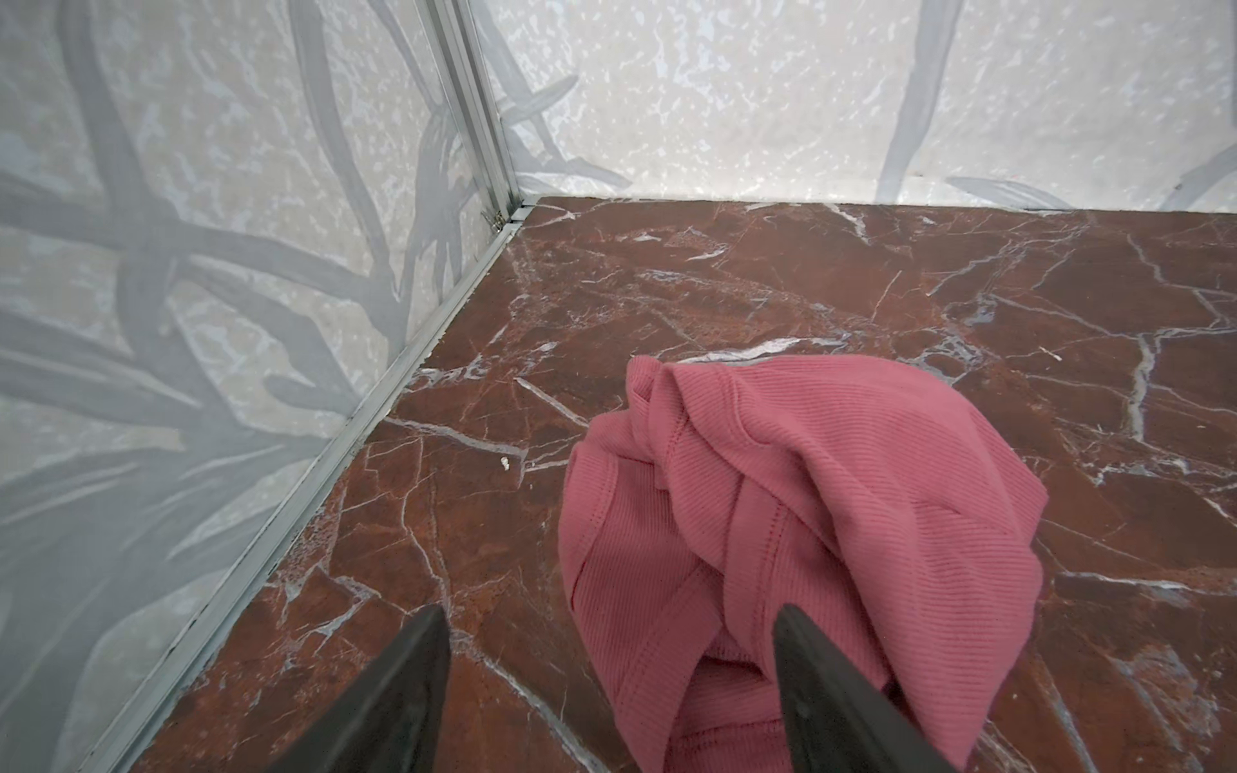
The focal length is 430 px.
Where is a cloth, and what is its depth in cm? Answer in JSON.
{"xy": [822, 484], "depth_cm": 13.0}
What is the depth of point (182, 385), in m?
0.251
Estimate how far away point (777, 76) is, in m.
0.361
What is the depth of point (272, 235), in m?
0.287
